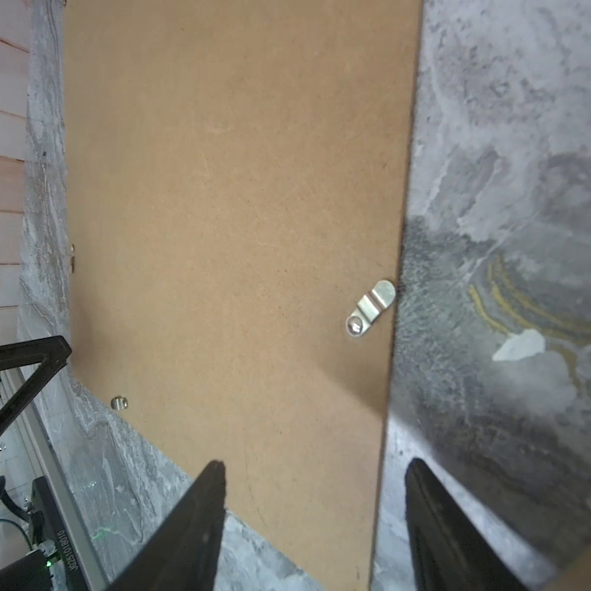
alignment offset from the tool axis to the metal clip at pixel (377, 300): right by 0.022 metres, up by 0.035 metres
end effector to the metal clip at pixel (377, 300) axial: 0.036 metres
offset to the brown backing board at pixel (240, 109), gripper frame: left by 0.031 metres, up by 0.088 metres, forward by 0.103 metres
